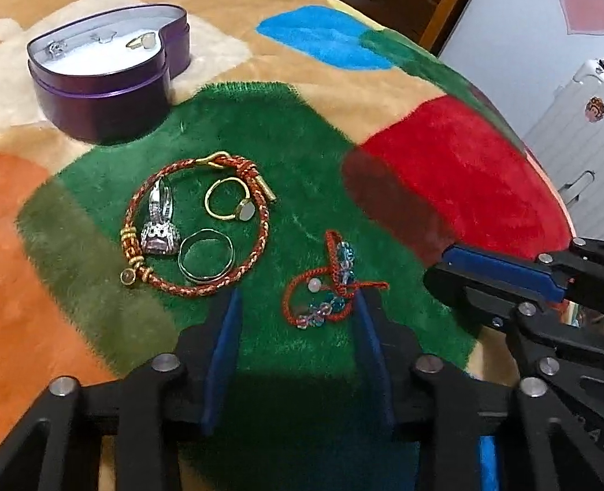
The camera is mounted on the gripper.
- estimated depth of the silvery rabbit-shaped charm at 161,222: 0.127 m
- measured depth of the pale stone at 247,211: 0.136 m
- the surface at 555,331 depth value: 0.095 m
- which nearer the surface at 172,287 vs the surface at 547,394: The surface at 547,394
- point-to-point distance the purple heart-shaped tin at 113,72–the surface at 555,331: 0.196 m
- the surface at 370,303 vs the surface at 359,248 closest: The surface at 370,303
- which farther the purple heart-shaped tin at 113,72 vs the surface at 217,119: The surface at 217,119
